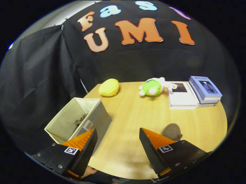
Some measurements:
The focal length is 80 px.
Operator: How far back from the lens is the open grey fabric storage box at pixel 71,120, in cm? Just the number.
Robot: 35.9
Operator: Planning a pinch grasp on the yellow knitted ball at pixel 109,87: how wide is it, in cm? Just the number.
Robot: 15.1
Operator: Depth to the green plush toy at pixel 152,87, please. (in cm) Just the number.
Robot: 42.4
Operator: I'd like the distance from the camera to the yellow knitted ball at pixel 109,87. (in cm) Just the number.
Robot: 58.4
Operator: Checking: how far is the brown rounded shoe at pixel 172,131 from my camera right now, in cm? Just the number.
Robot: 23.2
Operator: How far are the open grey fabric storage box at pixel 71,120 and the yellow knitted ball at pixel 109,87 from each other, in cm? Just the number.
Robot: 34.9
